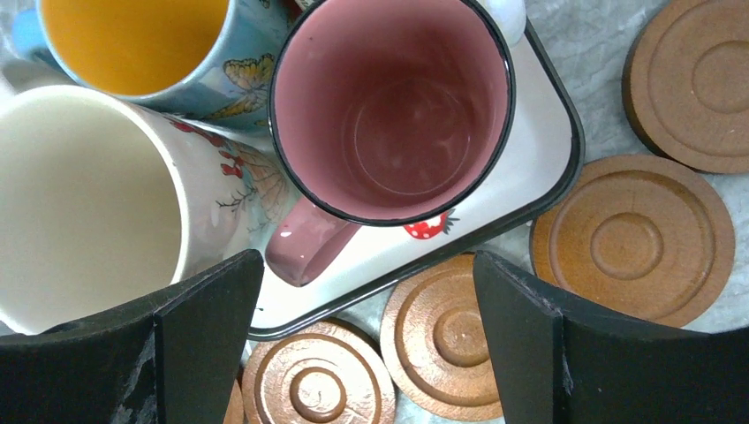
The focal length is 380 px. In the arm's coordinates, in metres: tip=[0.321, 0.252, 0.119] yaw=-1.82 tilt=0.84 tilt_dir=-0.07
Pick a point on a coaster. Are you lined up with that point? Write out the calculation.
Coaster: at (632, 243)
Spot straight below the gripper: (405, 231)
Error right in the picture ≈ 0.137 m
Error up in the picture ≈ -0.005 m
Picture right, in the arm's axes = (cos(yaw), sin(yaw)) = (cos(-1.82), sin(-1.82)) = (-0.247, -0.969)
Picture up, in the arm's axes = (-sin(yaw), cos(yaw)) = (0.969, -0.247)
Move = error right × picture right + error up × picture up = 0.137 × (-0.247, -0.969) + (-0.005) × (0.969, -0.247) = (-0.039, -0.132) m
Goal = tip + move = (0.321, 0.252) + (-0.039, -0.132) = (0.282, 0.120) m
Distance to move = √((-0.039)² + (-0.132)²) = 0.138 m
Lined up (within 0.02 m)? 0.138 ≥ 0.02, so no
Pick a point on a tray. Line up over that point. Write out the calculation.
Tray: at (532, 178)
Spot straight below the gripper: (405, 231)
Error right in the picture ≈ 0.077 m
Error up in the picture ≈ 0.033 m
Picture right, in the arm's axes = (cos(yaw), sin(yaw)) = (cos(-1.82), sin(-1.82)) = (-0.247, -0.969)
Picture up, in the arm's axes = (-sin(yaw), cos(yaw)) = (0.969, -0.247)
Move = error right × picture right + error up × picture up = 0.077 × (-0.247, -0.969) + 0.033 × (0.969, -0.247) = (0.013, -0.083) m
Goal = tip + move = (0.321, 0.252) + (0.013, -0.083) = (0.334, 0.169) m
Distance to move = √(0.013² + (-0.083)²) = 0.084 m
Already lined up (within 0.02 m)? 0.084 ≥ 0.02, so no
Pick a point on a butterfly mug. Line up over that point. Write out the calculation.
Butterfly mug: at (183, 61)
Spot straight below the gripper: (405, 231)
Error right in the picture ≈ -0.104 m
Error up in the picture ≈ 0.092 m
Picture right, in the arm's axes = (cos(yaw), sin(yaw)) = (cos(-1.82), sin(-1.82)) = (-0.247, -0.969)
Picture up, in the arm's axes = (-sin(yaw), cos(yaw)) = (0.969, -0.247)
Move = error right × picture right + error up × picture up = -0.104 × (-0.247, -0.969) + 0.092 × (0.969, -0.247) = (0.115, 0.078) m
Goal = tip + move = (0.321, 0.252) + (0.115, 0.078) = (0.436, 0.330) m
Distance to move = √(0.115² + 0.078²) = 0.139 m
Already lined up (within 0.02 m)? 0.139 ≥ 0.02, so no
